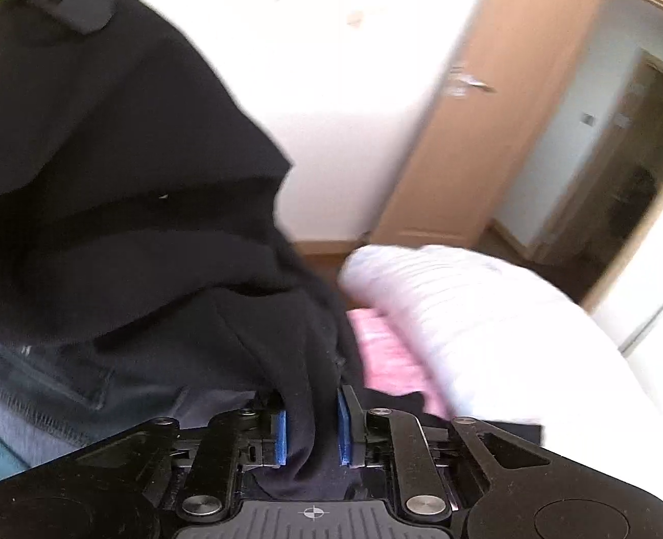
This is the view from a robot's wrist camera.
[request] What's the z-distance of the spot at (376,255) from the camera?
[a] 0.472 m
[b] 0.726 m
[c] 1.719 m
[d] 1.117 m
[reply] [b]
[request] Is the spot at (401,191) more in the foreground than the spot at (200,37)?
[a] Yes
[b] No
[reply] [b]
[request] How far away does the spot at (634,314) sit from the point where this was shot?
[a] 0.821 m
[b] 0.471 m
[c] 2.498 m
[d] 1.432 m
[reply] [d]
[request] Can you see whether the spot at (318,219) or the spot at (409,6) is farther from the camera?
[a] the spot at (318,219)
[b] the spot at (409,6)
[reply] [a]
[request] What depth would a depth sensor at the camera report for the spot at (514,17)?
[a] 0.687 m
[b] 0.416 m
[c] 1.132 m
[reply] [c]
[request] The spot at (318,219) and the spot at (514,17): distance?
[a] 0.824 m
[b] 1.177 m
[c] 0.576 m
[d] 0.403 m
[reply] [b]
